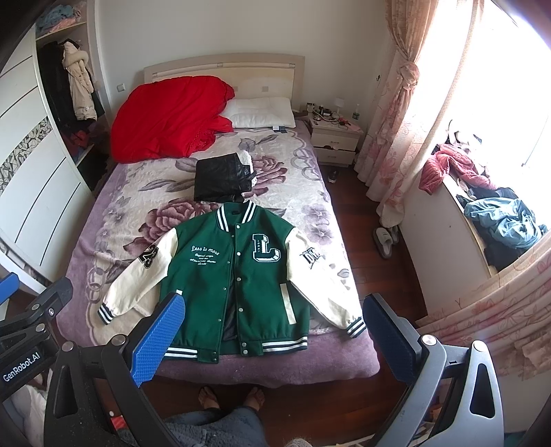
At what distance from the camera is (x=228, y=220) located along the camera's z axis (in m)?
0.87

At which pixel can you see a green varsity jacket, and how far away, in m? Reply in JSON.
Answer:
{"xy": [238, 272], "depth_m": 0.729}

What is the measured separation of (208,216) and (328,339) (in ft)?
2.13

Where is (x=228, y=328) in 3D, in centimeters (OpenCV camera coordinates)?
(-14.3, 30.1, 61.3)

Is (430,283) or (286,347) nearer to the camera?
(286,347)

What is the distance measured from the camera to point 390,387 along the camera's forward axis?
826 mm

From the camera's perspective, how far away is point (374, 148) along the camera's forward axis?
146.1cm

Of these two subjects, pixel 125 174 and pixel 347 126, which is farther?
pixel 347 126

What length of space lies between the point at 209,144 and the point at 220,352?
1131mm

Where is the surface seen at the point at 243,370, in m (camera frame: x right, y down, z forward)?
(-0.098, 0.429, 0.563)

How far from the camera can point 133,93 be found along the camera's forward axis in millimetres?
1069

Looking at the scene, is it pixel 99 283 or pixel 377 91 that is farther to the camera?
pixel 377 91

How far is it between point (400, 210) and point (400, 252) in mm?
305

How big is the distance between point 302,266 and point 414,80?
124.8 centimetres

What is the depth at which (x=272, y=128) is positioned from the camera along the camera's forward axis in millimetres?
1386

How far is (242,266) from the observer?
74.3 centimetres

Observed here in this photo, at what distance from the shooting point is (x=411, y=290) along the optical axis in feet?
3.93

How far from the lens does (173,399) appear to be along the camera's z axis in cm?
73.2
